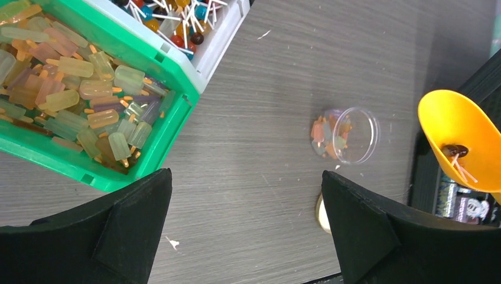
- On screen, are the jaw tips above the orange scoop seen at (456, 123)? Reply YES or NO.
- NO
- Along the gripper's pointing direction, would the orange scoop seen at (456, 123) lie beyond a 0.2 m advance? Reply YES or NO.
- NO
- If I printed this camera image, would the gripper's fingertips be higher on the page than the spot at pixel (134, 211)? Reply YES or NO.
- YES
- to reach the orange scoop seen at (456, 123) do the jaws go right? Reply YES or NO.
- YES
